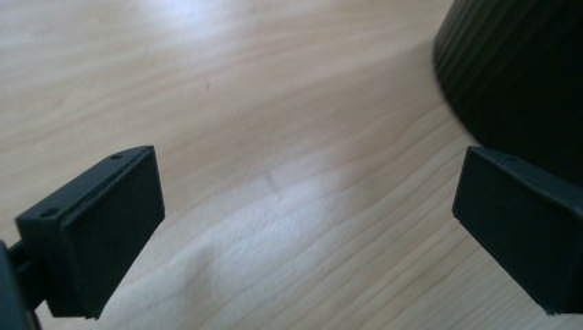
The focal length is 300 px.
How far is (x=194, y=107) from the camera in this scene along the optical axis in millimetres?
170

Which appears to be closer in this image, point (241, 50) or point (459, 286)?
point (459, 286)

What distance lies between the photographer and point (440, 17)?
0.231 meters

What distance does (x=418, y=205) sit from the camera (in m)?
0.152

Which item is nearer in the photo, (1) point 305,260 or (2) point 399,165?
(1) point 305,260

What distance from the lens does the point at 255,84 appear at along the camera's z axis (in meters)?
0.182

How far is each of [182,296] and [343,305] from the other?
0.067 meters

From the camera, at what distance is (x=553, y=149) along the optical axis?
0.140 meters

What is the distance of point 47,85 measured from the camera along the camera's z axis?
0.555ft

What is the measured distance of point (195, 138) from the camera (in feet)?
0.525

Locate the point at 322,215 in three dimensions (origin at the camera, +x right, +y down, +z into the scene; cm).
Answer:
(1.5, 2.4, 14.5)

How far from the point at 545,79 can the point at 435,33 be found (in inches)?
4.28

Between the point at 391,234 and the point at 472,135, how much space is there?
0.275 ft

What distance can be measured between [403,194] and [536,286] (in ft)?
0.293

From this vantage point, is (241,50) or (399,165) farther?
(241,50)

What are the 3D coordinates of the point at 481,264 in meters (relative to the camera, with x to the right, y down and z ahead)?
(0.090, 0.047, 0.139)

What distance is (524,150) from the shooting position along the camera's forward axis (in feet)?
0.498

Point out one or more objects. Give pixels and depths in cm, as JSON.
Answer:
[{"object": "bin wall", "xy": [523, 76], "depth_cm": 13.8}]
